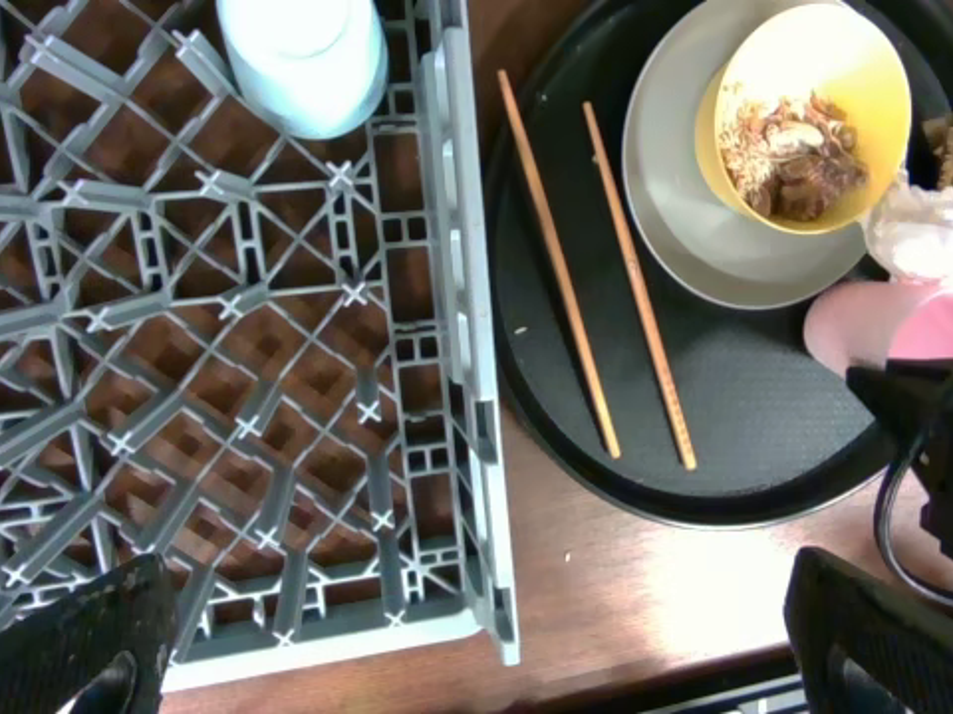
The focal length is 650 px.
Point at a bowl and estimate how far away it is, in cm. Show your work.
Pixel: (816, 50)
Edge pixels: (734, 208), (884, 36)
Span in pixels = sqrt((884 - 734)^2 + (208 - 36)^2) = 228 px
True span: about 12.5 cm
Distance from the camera = focal length * true span / span in pixels = 650 * 12.5 / 228 = 35.6 cm
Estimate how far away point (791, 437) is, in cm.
44.5
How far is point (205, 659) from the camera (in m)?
0.36
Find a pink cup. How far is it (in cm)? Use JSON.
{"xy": [874, 320], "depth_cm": 36.3}
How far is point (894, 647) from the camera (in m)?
0.07
